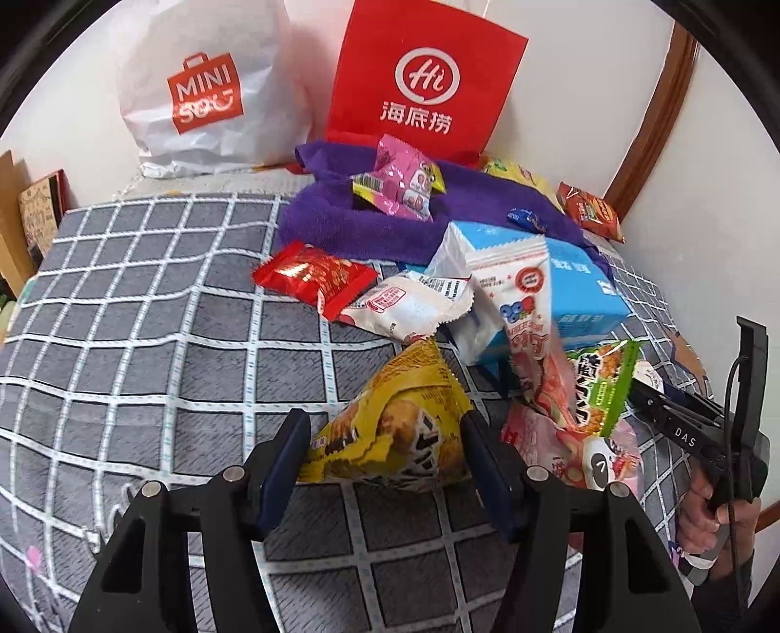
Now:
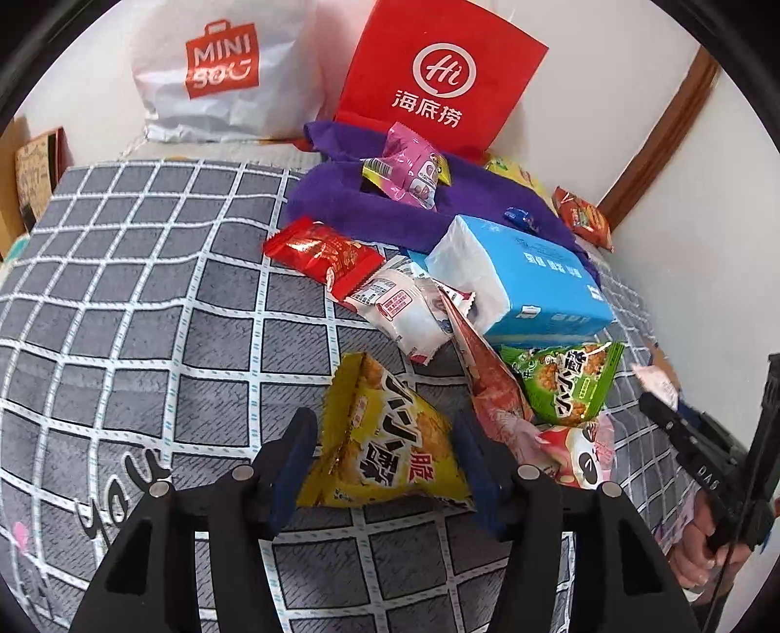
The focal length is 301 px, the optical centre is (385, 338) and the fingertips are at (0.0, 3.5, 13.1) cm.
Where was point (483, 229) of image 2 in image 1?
[478, 233]
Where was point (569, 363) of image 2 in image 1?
[582, 369]
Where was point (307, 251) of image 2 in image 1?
[297, 276]
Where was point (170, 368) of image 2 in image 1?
[166, 402]
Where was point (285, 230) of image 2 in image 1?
[276, 257]
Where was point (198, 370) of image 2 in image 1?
[194, 403]
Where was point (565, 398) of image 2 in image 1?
[581, 406]
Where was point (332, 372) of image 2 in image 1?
[327, 398]
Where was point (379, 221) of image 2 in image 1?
[374, 238]
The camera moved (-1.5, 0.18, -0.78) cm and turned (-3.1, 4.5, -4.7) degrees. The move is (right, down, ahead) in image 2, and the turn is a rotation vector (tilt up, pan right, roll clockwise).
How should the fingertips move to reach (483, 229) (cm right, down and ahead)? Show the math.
Same point in image 1: (478, 233)
Lens distortion: small
With the camera's turn undone = (478, 233) rotated by (3.1, -4.5, 4.7) degrees = (463, 224)
Shift in x = 463 - 483 = -20 px
Pixels from centre = 463 - 385 = 78 px
Depth = (focal length × move right - pixels from centre × move ahead) / shift = (301 × (-1.5) - 78 × (-0.78)) / (-20) = (-451.5 - (-60.84)) / (-20) = -390.66 / (-20) = 19.5 cm
Right of the camera ≈ 7.0 cm
Down from the camera ≈ -7.8 cm
Offset = (right, down, depth) - fingertips = (7.0, -7.8, 19.5) - (0.0, 3.5, 13.1) = (7.0, -11.3, 6.4) cm
Between the fingers? no
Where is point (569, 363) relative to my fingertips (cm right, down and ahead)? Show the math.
Same point in image 1: (582, 369)
Lens distortion: too large to triangulate
Depth by eye ≈ 16.2 cm
Right of the camera ≈ 11.5 cm
Down from the camera ≈ 1.6 cm
Offset = (right, down, depth) - fingertips = (11.5, 1.6, 16.2) - (0.0, 3.5, 13.1) = (11.5, -1.9, 3.1) cm
Between the fingers? no
